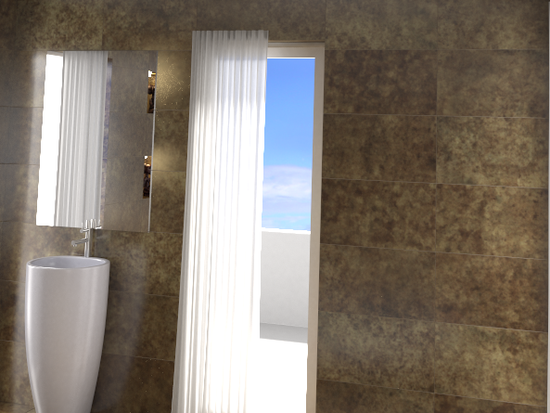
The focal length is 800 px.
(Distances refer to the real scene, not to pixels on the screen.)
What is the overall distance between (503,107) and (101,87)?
2.40m

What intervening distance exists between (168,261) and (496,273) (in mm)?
1869

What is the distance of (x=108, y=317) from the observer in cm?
502

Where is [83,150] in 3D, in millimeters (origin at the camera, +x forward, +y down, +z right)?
(4998, -345, -1173)

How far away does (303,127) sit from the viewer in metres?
19.6

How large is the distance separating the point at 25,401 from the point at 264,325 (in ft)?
8.43

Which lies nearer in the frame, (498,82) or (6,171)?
(498,82)

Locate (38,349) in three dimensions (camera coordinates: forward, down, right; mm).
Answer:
(4688, 749, -1283)

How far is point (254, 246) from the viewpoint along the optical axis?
463cm

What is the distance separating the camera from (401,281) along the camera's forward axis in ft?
14.5

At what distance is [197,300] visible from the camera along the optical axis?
15.6ft

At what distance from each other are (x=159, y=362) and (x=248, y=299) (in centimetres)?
69

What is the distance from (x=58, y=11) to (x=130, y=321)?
6.37ft

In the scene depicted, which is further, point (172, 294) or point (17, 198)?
point (17, 198)

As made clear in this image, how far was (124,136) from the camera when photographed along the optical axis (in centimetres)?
489

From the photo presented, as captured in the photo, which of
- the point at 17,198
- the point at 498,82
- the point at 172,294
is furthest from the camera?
the point at 17,198

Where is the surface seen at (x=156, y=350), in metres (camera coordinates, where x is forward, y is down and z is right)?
(4.93, 0.80, -0.68)

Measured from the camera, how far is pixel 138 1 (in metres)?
4.80

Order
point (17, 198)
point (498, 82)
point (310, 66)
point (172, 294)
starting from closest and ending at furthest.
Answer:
point (498, 82)
point (172, 294)
point (17, 198)
point (310, 66)

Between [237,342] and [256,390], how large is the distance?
0.89 feet

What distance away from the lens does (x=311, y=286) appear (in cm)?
469

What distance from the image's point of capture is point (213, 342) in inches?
187

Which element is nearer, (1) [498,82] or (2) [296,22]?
(1) [498,82]
